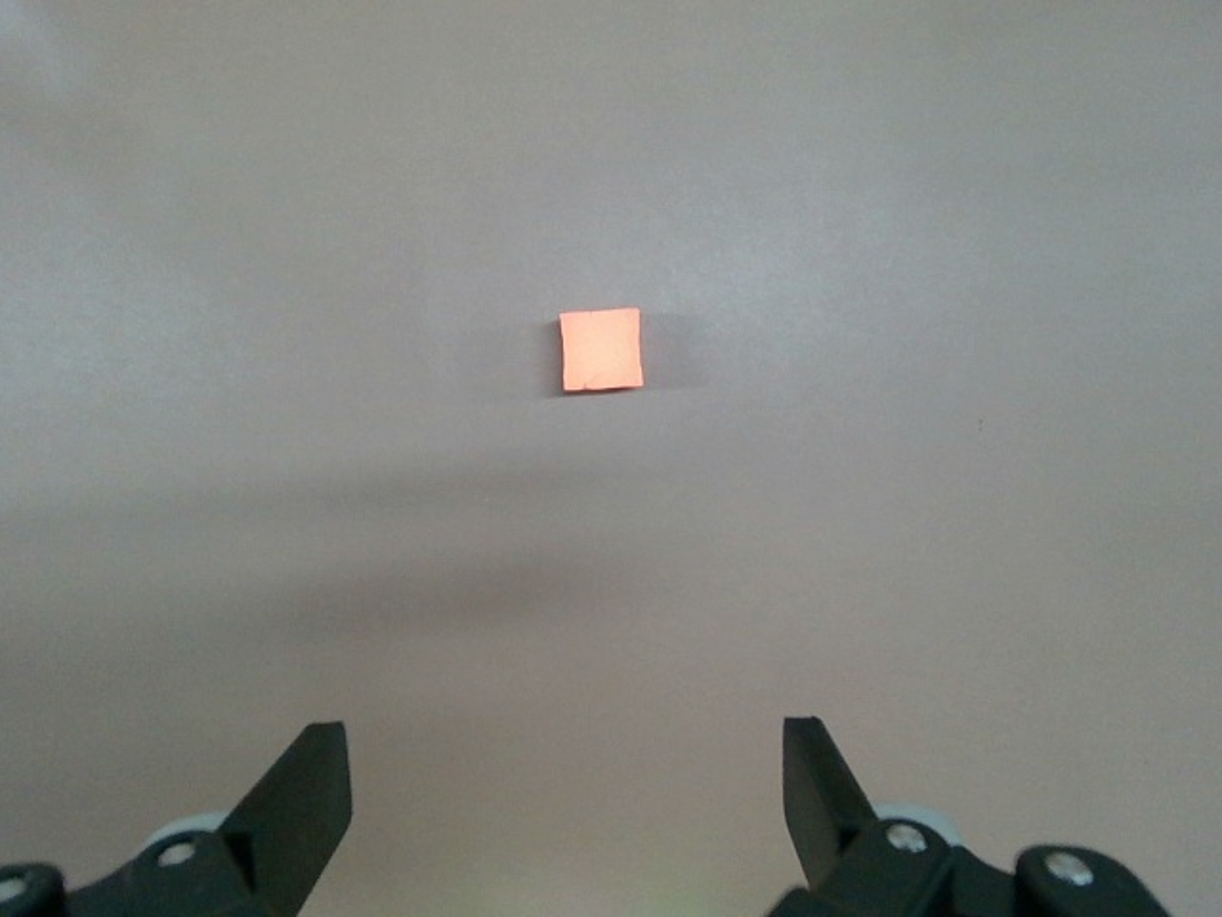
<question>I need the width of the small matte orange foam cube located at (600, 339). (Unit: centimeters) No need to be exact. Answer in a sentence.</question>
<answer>The estimated width of the small matte orange foam cube located at (600, 339) is 6 centimeters.</answer>
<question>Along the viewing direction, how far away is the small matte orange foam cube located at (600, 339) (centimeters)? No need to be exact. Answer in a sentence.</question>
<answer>The distance between the lens and the small matte orange foam cube located at (600, 339) is 61 centimeters.</answer>
